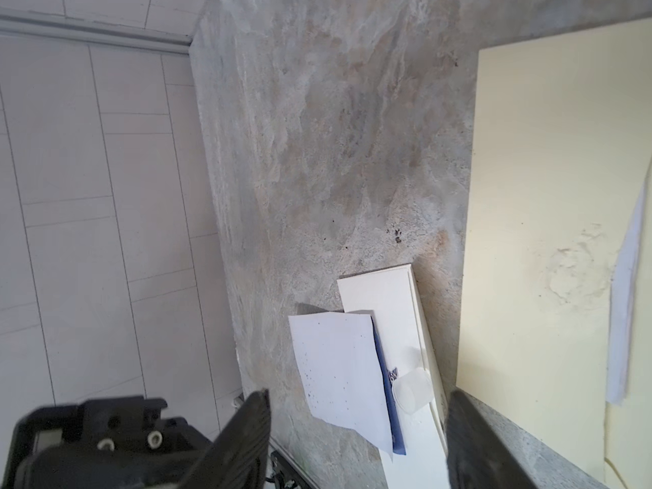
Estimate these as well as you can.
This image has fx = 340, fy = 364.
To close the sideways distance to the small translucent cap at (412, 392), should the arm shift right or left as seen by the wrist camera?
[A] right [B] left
A
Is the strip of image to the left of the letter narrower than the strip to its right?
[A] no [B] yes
A
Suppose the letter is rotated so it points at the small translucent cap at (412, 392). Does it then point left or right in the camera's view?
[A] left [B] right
A
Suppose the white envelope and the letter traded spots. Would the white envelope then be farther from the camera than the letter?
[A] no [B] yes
A
